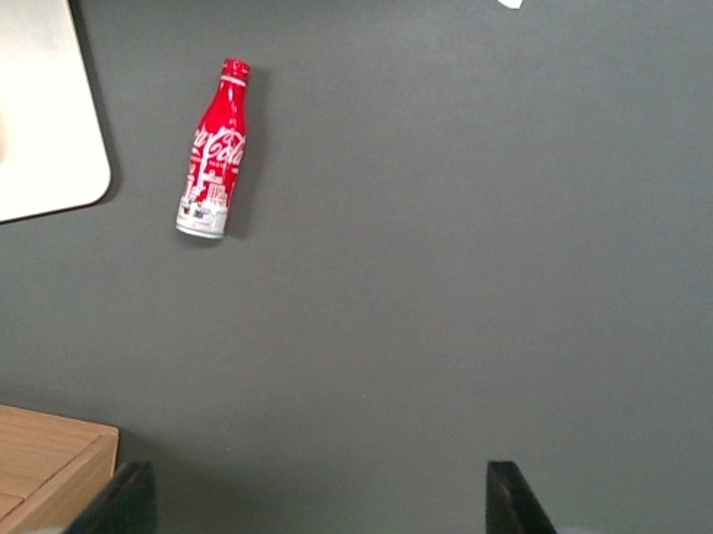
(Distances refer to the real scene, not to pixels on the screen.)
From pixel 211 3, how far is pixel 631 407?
653mm

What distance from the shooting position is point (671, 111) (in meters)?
0.61

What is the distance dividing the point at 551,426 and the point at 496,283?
183mm

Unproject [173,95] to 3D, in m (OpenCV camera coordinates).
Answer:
(-0.201, -0.188, 0.616)

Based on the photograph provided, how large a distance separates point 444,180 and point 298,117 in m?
0.17

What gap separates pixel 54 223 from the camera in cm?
63.1

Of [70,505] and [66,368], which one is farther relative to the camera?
[66,368]

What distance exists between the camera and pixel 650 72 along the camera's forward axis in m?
0.61

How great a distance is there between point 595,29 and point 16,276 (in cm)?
69.7

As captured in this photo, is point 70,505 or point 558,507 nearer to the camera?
point 70,505

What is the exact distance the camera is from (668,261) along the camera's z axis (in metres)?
0.63

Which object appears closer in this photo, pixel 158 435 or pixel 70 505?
pixel 70 505

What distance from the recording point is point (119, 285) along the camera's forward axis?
2.094 feet

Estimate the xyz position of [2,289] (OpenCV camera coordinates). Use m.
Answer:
(-0.409, 0.026, 0.639)

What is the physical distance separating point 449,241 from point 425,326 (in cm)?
10.0

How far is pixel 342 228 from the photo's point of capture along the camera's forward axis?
63.0cm

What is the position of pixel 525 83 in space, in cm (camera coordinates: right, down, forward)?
(18.1, -19.7, 61.0)

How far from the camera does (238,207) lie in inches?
24.74

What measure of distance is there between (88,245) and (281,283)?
0.732ft

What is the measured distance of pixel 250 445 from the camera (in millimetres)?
659

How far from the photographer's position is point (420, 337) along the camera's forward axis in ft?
2.11
